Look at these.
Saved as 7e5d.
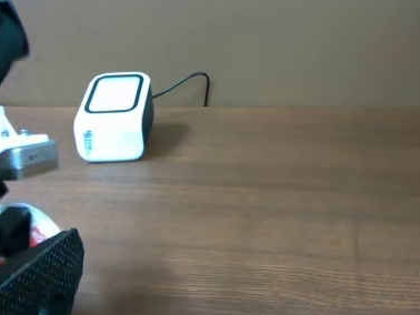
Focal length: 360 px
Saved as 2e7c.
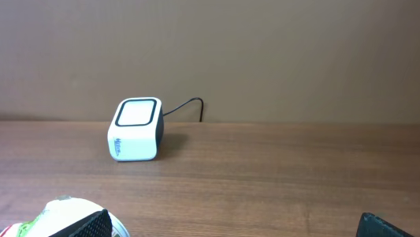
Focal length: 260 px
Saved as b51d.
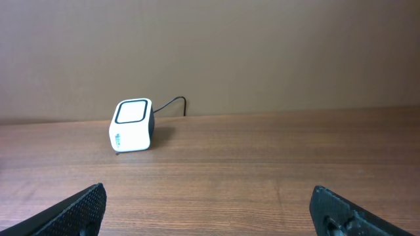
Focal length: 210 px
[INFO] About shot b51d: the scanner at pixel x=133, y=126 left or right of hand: left
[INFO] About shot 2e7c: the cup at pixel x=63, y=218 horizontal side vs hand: left
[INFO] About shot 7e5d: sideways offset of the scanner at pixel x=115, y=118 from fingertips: 0.186 metres left
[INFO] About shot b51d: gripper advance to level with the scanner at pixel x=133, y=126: 0.349 metres
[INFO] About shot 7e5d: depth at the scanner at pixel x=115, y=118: 0.469 metres
